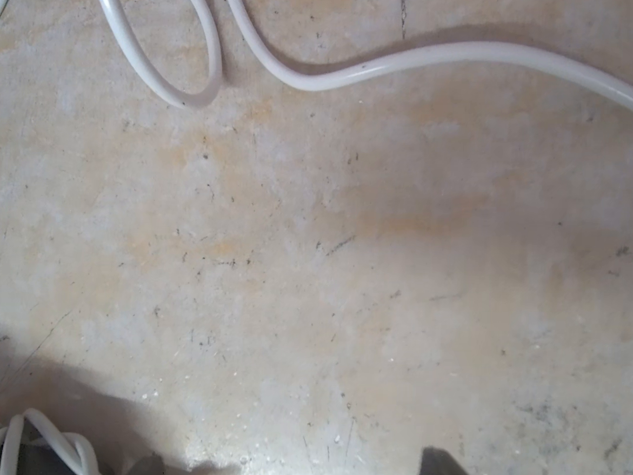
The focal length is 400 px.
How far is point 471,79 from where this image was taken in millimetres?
195

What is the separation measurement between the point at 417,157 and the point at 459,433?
0.122 m

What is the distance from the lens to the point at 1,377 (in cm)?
25.0

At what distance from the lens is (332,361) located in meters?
0.199

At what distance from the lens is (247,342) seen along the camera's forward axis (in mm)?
211

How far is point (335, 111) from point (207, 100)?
7.3 centimetres

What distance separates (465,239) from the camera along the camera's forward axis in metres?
0.190

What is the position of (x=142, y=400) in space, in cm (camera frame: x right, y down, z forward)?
(-10.4, 9.1, 22.3)

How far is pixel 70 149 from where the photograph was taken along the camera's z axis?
0.819 feet

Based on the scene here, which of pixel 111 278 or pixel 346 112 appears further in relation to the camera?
pixel 111 278

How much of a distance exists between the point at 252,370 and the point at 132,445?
0.298 ft

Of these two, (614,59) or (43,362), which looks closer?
(614,59)

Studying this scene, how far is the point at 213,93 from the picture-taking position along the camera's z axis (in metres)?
0.225

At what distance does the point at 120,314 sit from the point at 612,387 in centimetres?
25.1

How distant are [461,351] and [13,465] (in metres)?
0.230

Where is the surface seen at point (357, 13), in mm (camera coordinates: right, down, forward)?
(20, -106, 211)

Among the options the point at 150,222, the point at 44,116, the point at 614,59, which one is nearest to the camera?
the point at 614,59

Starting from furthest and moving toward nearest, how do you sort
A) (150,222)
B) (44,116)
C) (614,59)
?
(44,116) → (150,222) → (614,59)

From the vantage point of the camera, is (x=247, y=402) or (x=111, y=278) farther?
(x=111, y=278)

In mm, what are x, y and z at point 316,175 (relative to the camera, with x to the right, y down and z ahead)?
(-1, -30, 209)

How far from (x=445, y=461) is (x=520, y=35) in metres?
0.179

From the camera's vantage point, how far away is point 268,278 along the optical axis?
0.691 feet

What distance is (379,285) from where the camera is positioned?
19.7 centimetres
